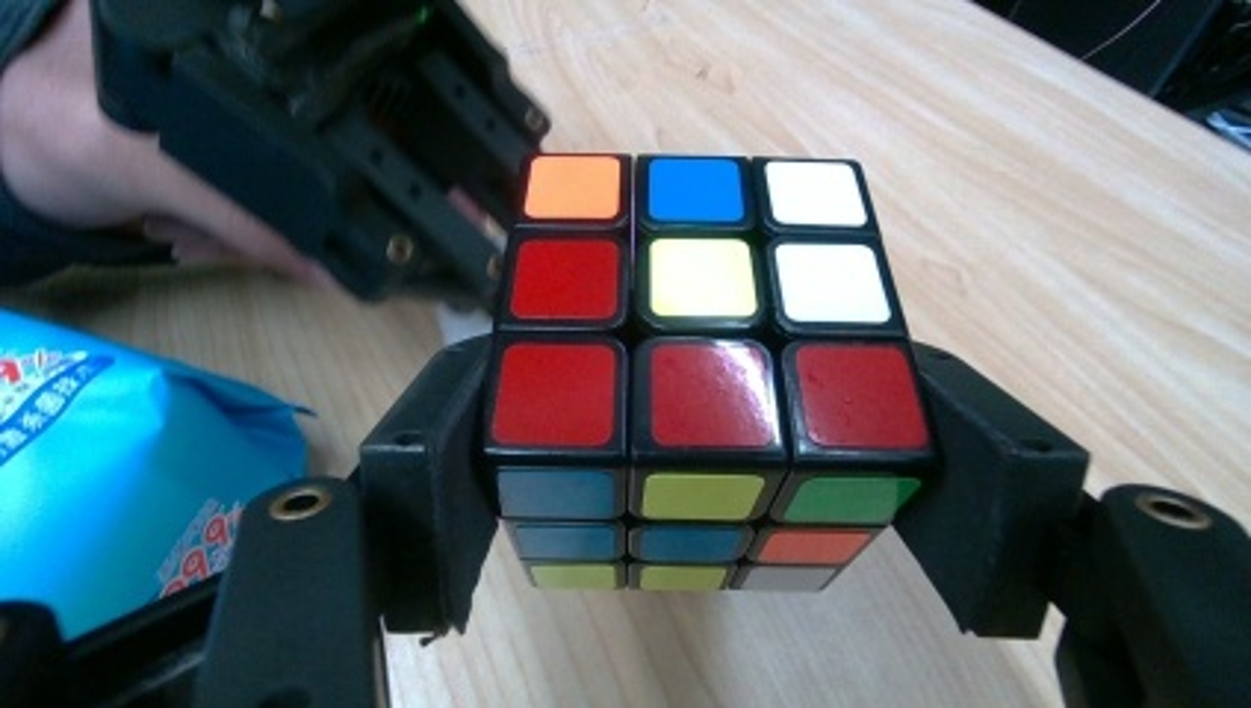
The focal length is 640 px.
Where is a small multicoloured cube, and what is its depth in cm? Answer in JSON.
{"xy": [709, 446], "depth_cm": 6.7}
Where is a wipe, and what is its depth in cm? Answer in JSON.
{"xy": [146, 443], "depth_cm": 12.0}
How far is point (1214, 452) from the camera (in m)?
0.20
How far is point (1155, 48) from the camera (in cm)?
108.3
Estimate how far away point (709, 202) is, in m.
0.09
